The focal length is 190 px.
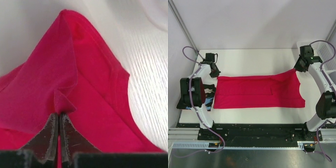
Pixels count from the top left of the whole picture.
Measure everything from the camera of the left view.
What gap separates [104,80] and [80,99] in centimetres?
4.6

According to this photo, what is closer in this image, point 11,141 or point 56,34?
point 56,34

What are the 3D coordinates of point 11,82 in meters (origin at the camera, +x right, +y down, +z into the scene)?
(-0.113, -0.002, 0.287)

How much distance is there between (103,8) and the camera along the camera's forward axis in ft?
0.939

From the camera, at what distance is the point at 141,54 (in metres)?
0.292

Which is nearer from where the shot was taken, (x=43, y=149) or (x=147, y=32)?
(x=43, y=149)

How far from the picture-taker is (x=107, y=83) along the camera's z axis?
0.294 m

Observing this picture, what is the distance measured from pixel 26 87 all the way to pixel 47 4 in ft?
0.433

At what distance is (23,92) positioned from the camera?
26.7 centimetres

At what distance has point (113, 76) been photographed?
291mm

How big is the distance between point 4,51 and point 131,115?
0.232m

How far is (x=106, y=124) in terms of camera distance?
30.4 centimetres

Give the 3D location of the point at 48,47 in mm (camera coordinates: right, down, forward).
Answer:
(-49, -50, 262)

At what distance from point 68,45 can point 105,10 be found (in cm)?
8.0

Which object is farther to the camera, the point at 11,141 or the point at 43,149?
the point at 11,141

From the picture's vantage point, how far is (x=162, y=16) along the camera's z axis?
7.14 inches

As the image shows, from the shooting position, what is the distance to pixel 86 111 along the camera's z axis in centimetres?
29.9
